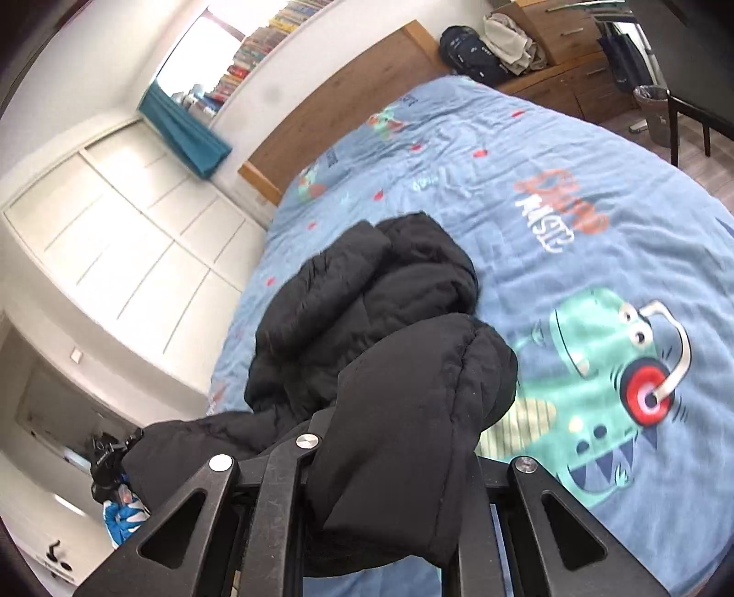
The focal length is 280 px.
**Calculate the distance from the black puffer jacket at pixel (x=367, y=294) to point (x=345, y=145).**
Close to 52.5 inches.

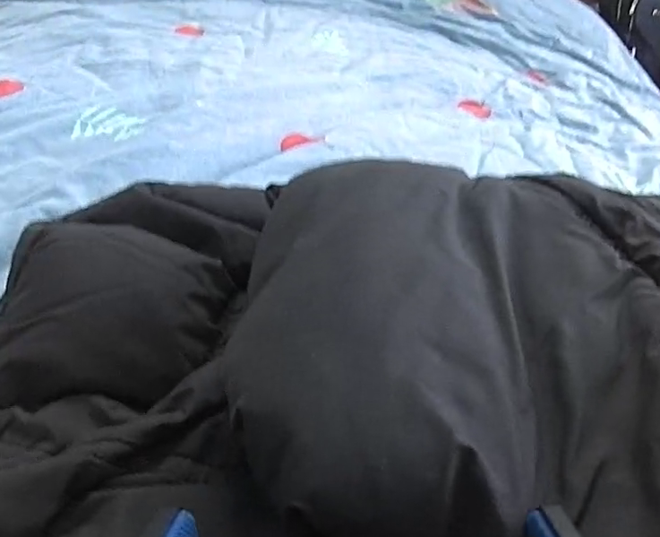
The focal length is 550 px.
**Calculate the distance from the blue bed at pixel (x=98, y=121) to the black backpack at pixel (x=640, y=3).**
Close to 57.2 inches.

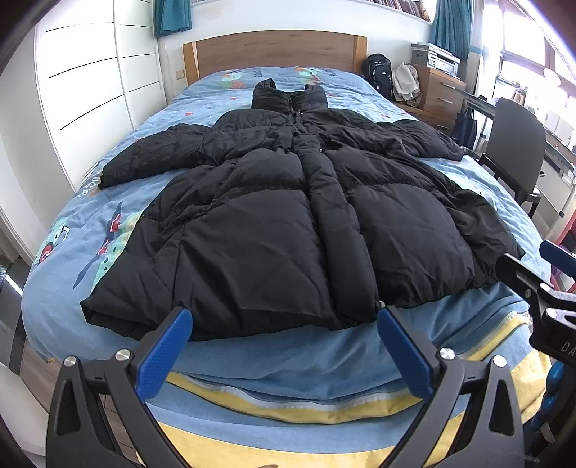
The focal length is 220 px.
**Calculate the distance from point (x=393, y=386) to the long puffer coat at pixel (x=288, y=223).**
Close to 7.7 inches.

